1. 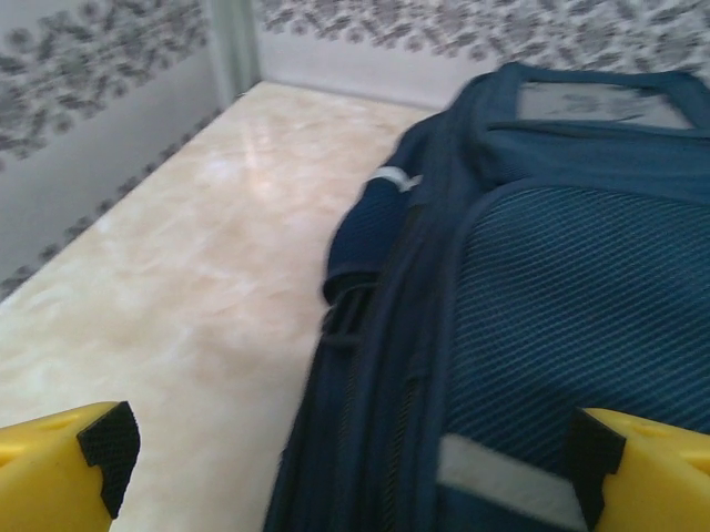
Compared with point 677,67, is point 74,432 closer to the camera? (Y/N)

Y

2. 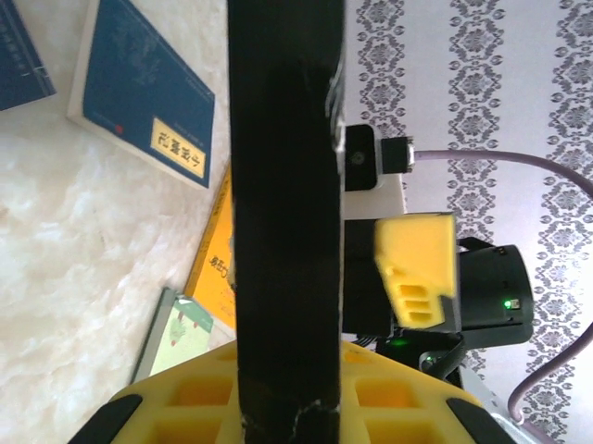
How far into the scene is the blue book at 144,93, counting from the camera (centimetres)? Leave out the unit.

33.1

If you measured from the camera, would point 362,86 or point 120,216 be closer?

point 120,216

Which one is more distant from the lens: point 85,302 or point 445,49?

point 445,49

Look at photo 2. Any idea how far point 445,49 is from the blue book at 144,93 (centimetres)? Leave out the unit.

43.1

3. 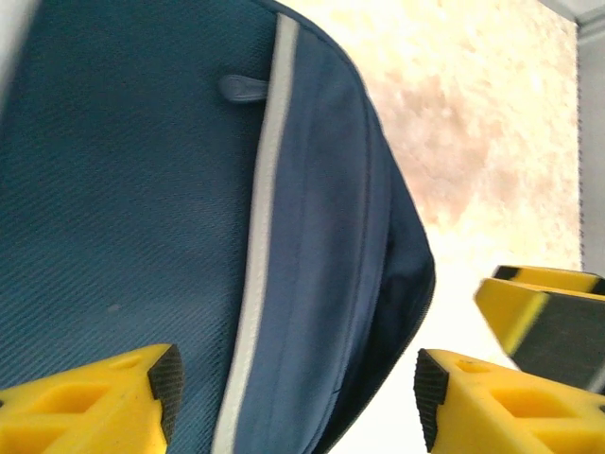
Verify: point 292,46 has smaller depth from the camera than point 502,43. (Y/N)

Y

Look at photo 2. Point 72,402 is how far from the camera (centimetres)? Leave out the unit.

26.8

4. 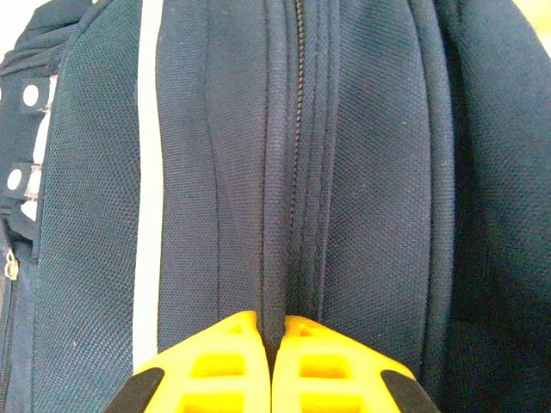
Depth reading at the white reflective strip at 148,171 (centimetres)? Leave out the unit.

12.0

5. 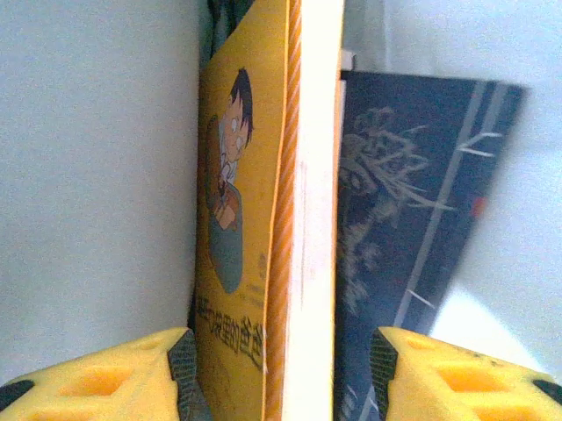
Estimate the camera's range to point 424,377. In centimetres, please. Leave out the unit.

6.4

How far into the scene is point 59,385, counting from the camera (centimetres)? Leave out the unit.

6.2

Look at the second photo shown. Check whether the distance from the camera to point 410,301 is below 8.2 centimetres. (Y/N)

N

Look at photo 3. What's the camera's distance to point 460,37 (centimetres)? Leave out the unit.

45.8

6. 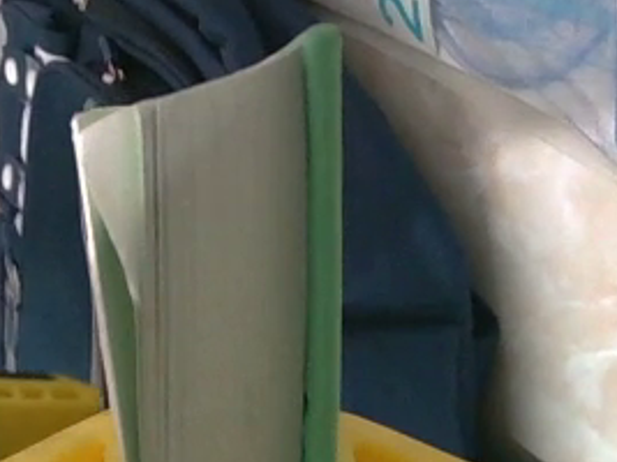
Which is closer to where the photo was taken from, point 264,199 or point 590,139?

point 264,199

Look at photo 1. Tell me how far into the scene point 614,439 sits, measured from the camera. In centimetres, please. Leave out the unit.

7.8

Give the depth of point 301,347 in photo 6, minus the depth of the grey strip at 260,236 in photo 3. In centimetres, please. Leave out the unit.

-10.8

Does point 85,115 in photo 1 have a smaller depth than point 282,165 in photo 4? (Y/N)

N

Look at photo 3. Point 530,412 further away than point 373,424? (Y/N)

N

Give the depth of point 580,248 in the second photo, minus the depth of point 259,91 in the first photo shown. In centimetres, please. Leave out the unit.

11.1

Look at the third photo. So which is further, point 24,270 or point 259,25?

point 259,25

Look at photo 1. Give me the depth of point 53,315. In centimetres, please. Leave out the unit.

24.3

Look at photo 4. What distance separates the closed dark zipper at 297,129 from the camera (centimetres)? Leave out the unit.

7.9

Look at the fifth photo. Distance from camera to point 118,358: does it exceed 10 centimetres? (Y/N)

N

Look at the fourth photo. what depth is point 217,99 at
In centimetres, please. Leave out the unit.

10.0

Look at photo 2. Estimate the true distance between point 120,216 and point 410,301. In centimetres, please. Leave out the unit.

26.1

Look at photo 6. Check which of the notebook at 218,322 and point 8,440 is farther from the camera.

point 8,440

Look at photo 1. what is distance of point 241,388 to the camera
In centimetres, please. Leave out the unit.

21.4

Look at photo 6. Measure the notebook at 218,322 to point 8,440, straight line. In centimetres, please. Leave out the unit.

25.8

